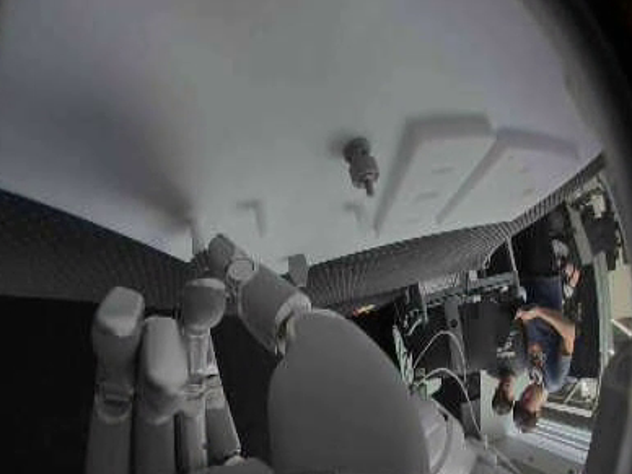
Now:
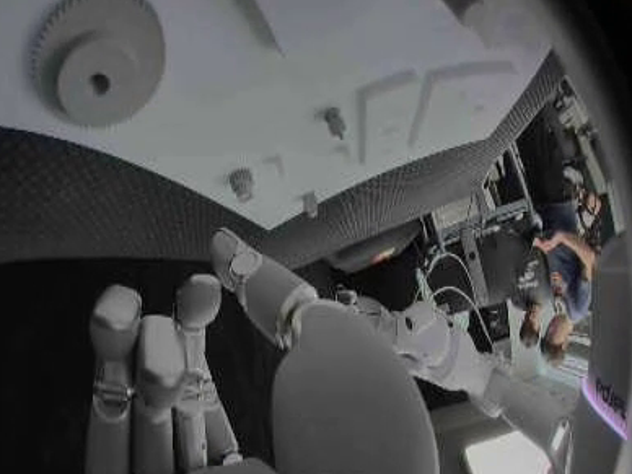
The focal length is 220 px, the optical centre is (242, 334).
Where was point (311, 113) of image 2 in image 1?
[331, 140]
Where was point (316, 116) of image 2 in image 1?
[334, 148]
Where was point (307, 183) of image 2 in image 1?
[296, 245]
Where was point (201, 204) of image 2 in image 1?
[143, 252]
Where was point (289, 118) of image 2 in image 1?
[287, 138]
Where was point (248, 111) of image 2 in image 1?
[207, 107]
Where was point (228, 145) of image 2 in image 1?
[173, 171]
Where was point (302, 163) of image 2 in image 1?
[296, 218]
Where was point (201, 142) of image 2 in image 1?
[119, 161]
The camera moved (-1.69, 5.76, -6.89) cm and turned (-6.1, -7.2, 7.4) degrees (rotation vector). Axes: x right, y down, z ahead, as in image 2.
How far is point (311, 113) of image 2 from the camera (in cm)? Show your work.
In image 1: (331, 140)
Lens distortion: too large to triangulate
Depth ≈ 13.4 cm
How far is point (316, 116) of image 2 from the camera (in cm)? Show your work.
In image 1: (334, 148)
Lens distortion: too large to triangulate
Depth ≈ 13.8 cm
